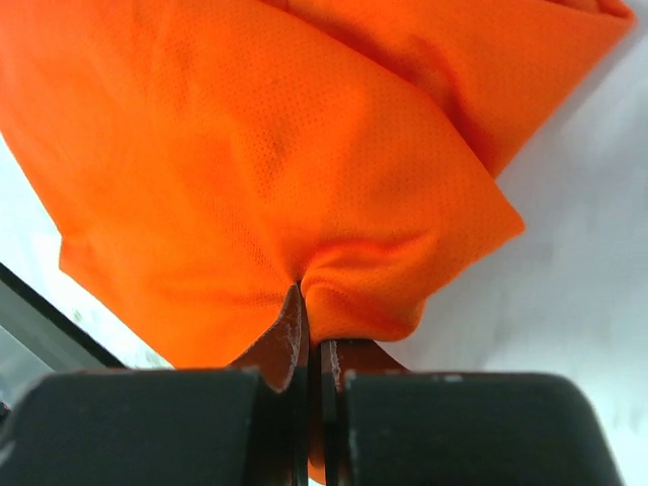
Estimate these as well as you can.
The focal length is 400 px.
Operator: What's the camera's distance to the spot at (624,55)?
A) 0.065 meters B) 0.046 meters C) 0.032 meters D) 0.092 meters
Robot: D
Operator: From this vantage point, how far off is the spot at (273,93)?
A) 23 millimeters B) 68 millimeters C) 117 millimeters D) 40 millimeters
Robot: C
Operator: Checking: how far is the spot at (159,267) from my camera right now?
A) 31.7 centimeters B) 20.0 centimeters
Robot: B
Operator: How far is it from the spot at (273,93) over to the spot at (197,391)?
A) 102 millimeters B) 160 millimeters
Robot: A
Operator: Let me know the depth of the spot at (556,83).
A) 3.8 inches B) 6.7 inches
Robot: A
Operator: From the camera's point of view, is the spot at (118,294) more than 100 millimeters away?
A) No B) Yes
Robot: B
